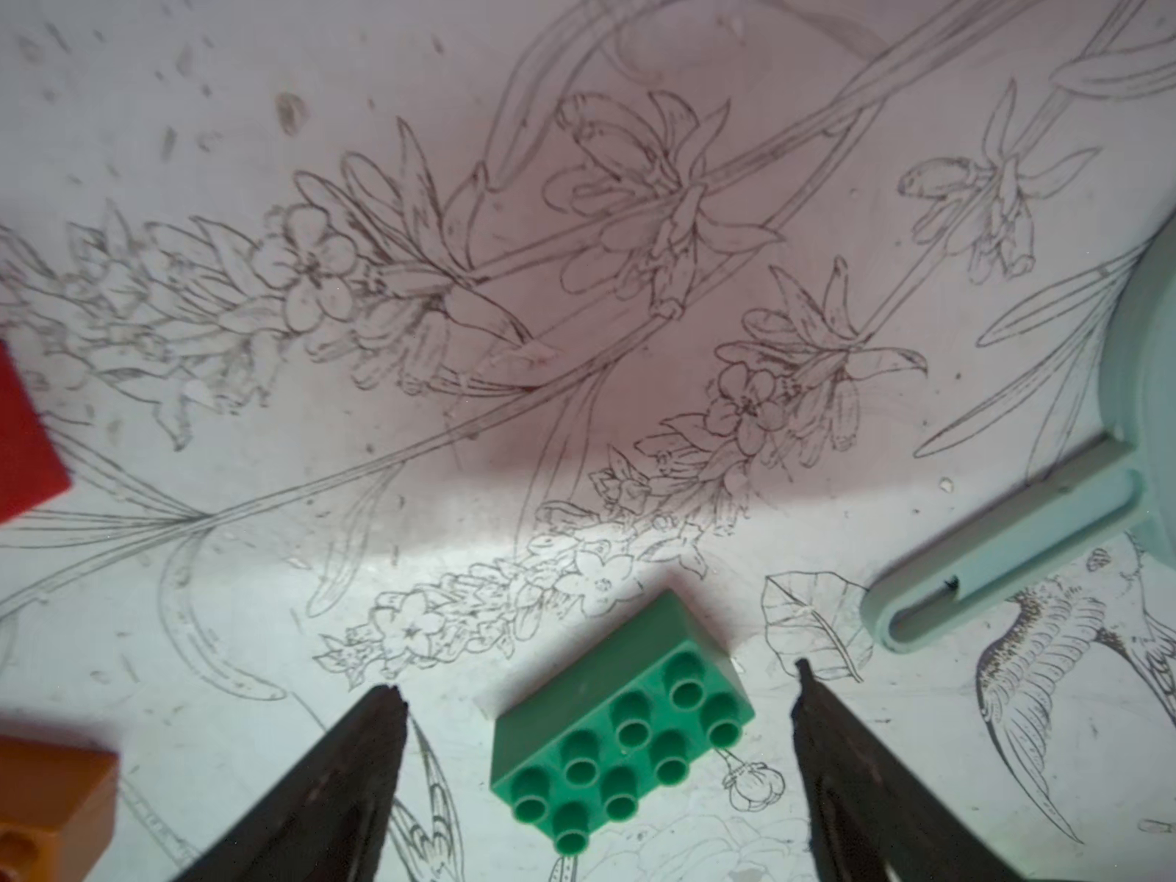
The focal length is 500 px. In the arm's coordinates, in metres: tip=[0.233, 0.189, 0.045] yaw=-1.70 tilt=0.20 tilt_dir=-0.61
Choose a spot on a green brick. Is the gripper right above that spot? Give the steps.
Green brick: pixel (609, 733)
Where the gripper would land: (584, 590)
Error right in the picture ≈ 0.005 m
Error up in the picture ≈ -0.027 m
Picture right, in the arm's axes = (cos(yaw), sin(yaw)) = (cos(-1.70), sin(-1.70)) = (-0.129, -0.992)
Picture up, in the arm's axes = (-sin(yaw), cos(yaw)) = (0.992, -0.129)
Move = error right × picture right + error up × picture up = 0.005 × (-0.129, -0.992) + (-0.027) × (0.992, -0.129) = (-0.027, -0.001) m
Target = tip + move = (0.233, 0.189) + (-0.027, -0.001) = (0.206, 0.188) m
Distance to move = √((-0.027)² + (-0.001)²) = 0.027 m
Lined up (within 0.02 m)? 0.027 ≥ 0.02, so no
